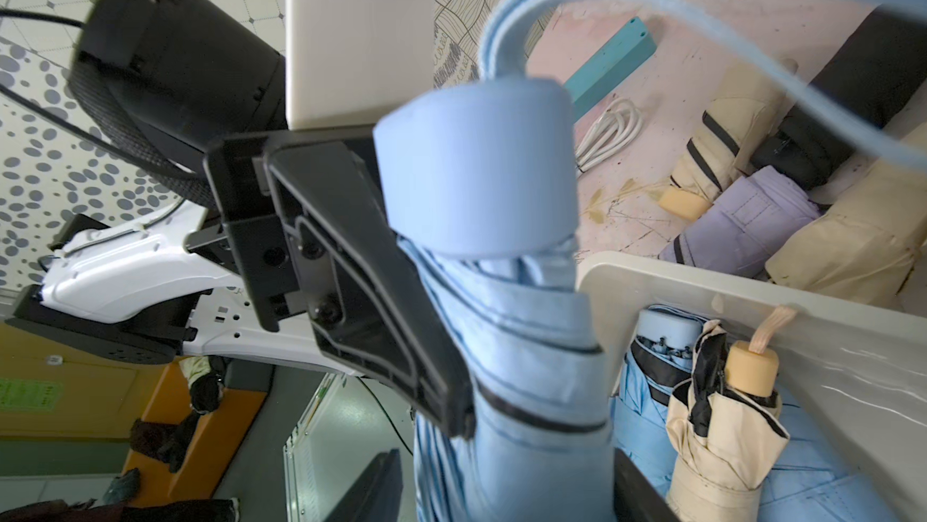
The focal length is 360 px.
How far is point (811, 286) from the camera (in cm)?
25.2
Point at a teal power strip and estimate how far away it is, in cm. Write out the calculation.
Position in the image: (628, 48)
Edge pixels: (594, 54), (619, 83)
Size in the image = √((619 - 594)² + (83 - 54)²) = 38 px
True size ≈ 5.6 cm
Distance = focal length × true size / size in the image = 360 × 5.6 / 38 = 53.1 cm
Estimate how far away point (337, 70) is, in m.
0.109
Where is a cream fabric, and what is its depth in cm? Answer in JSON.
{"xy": [749, 99], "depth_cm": 34.0}
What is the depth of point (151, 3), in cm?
13.1
